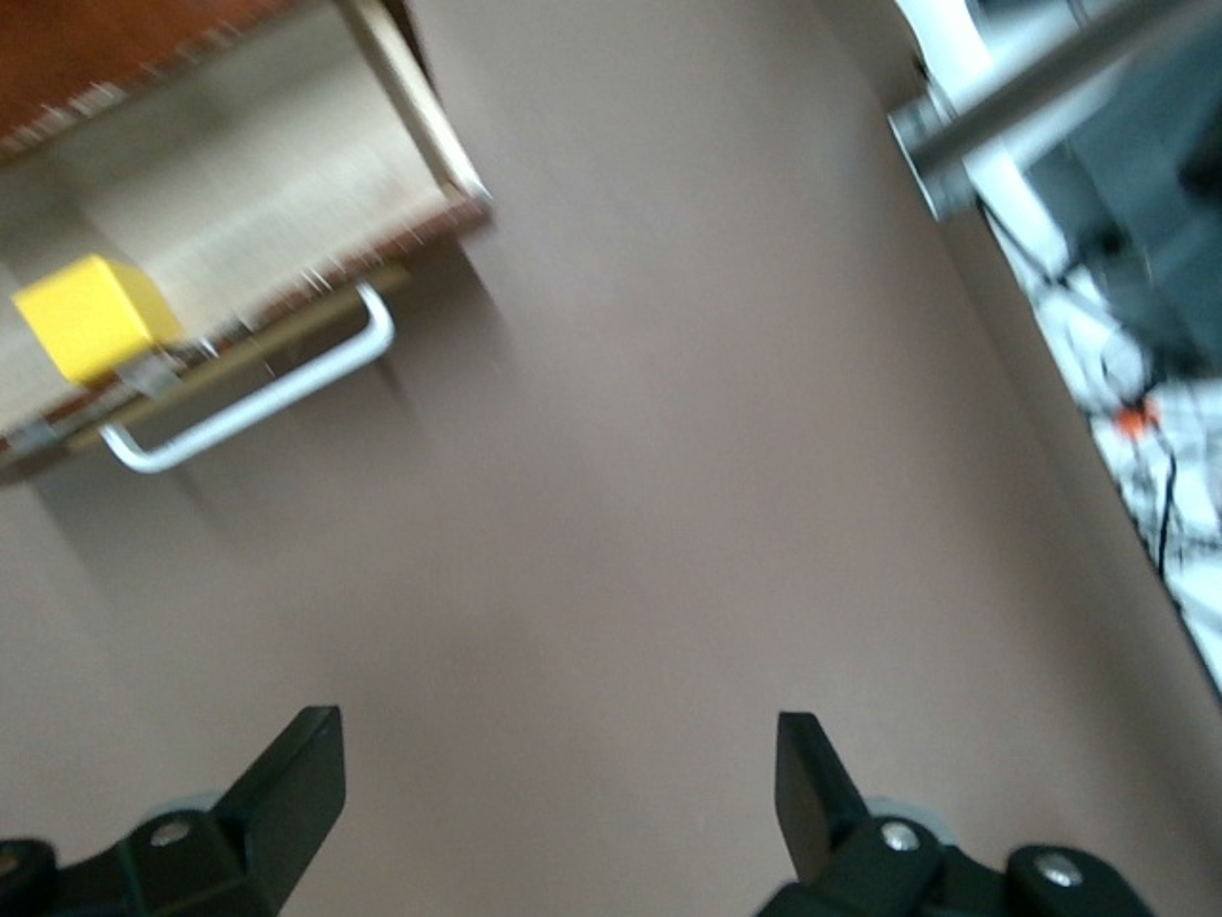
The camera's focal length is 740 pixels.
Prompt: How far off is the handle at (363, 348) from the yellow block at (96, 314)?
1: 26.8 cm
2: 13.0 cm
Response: 2

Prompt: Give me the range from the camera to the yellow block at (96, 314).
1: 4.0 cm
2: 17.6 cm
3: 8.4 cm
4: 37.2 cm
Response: 4

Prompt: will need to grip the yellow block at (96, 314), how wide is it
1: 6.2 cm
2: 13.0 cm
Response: 1

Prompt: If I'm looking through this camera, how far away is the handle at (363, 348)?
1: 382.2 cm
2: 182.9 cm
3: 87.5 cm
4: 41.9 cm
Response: 4

